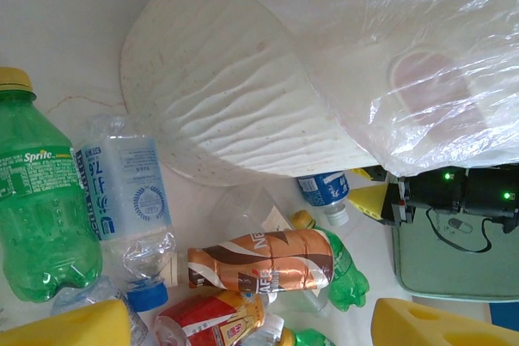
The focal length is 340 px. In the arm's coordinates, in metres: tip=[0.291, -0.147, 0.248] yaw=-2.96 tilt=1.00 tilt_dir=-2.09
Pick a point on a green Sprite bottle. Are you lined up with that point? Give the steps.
Green Sprite bottle: pixel (29, 217)
Going straight down, the gripper lands at: (55, 295)
Gap right in the image ≈ -0.023 m
Gap up in the image ≈ 0.049 m
Image right, in the arm's axes = (cos(yaw), sin(yaw)) = (cos(-2.96), sin(-2.96)) = (-0.984, -0.181)
Image up, in the arm's axes = (-sin(yaw), cos(yaw)) = (0.181, -0.984)
Move = gap right * image right + gap up * image up = -0.023 * (-0.984, -0.181) + 0.049 * (0.181, -0.984) = (0.032, -0.044) m
Goal = tip + move = (0.291, -0.147) + (0.032, -0.044) = (0.323, -0.191) m
Length of the move = sqrt(0.032^2 + (-0.044)^2) = 0.054 m
Lined up (within 0.02 m)? 0.054 >= 0.02, so no
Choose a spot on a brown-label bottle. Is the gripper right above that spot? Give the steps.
Brown-label bottle: pixel (265, 263)
Going straight down, the gripper lands at: (55, 295)
Gap right in the image ≈ 0.160 m
Gap up in the image ≈ 0.023 m
Image right, in the arm's axes = (cos(yaw), sin(yaw)) = (cos(-2.96), sin(-2.96)) = (-0.984, -0.181)
Image up, in the arm's axes = (-sin(yaw), cos(yaw)) = (0.181, -0.984)
Move = gap right * image right + gap up * image up = 0.160 * (-0.984, -0.181) + 0.023 * (0.181, -0.984) = (-0.153, -0.052) m
Goal = tip + move = (0.291, -0.147) + (-0.153, -0.052) = (0.138, -0.199) m
Length of the move = sqrt((-0.153)^2 + (-0.052)^2) = 0.162 m
Lined up (within 0.02 m)? 0.162 >= 0.02, so no
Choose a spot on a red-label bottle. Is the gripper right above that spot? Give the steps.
Red-label bottle: pixel (210, 330)
Going straight down, the gripper lands at: (55, 295)
Gap right in the image ≈ 0.124 m
Gap up in the image ≈ -0.034 m
Image right, in the arm's axes = (cos(yaw), sin(yaw)) = (cos(-2.96), sin(-2.96)) = (-0.984, -0.181)
Image up, in the arm's axes = (-sin(yaw), cos(yaw)) = (0.181, -0.984)
Move = gap right * image right + gap up * image up = 0.124 * (-0.984, -0.181) + (-0.034) * (0.181, -0.984) = (-0.128, 0.011) m
Goal = tip + move = (0.291, -0.147) + (-0.128, 0.011) = (0.163, -0.136) m
Length of the move = sqrt((-0.128)^2 + 0.011^2) = 0.128 m
Lined up (within 0.02 m)? 0.128 >= 0.02, so no
